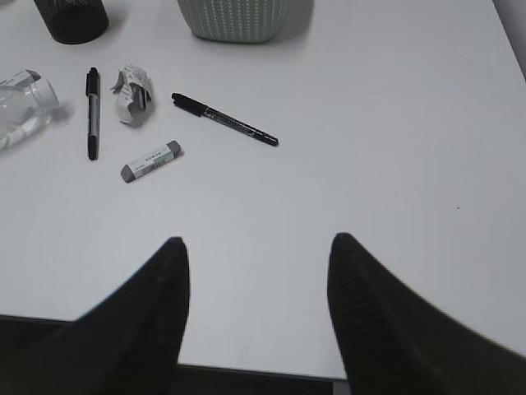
Q: Tell me how far into the scene the paper at pixel (132, 78) sits, measured from the camera.
Options: 0.232 m | 0.426 m
A: 0.426 m
Q: Tell me how far into the scene the black pen at pixel (198, 109) sits, measured from the camera.
Options: 0.284 m | 0.721 m | 0.178 m | 0.453 m
A: 0.453 m
Q: Which way, and how far, should the hand shift sideways to be centered on the black pen at pixel (198, 109)?
Options: right 0.063 m | left 0.063 m
A: left 0.063 m
Q: Lateral offset direction of the paper at pixel (132, 78) relative to the TCP: left or right?
Options: right | left
A: left
